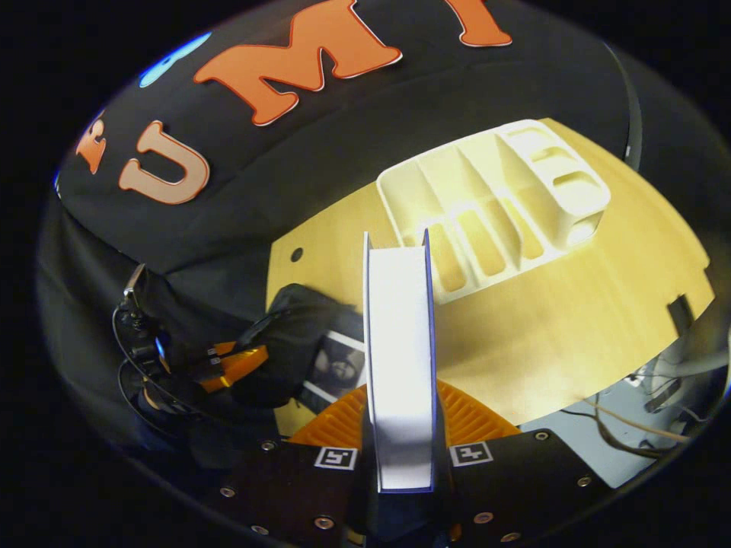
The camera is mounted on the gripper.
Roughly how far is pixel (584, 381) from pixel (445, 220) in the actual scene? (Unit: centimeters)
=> 45.7 centimeters
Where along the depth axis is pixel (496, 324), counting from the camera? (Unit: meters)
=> 0.378 meters
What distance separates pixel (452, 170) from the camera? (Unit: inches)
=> 15.9 inches
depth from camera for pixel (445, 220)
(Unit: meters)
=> 0.502 meters
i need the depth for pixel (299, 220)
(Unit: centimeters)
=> 79.4 centimeters
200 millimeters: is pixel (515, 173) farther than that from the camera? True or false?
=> true
